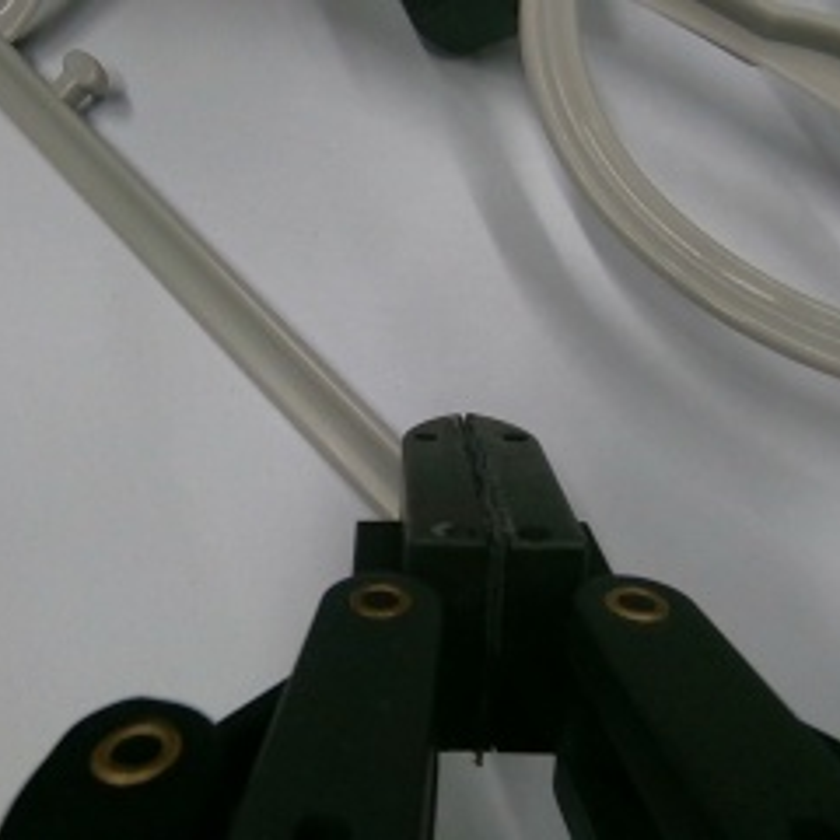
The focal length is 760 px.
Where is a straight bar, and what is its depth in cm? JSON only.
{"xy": [225, 295], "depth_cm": 14.5}
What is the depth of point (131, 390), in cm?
13.8
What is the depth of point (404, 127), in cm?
17.0
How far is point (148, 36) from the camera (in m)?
0.194
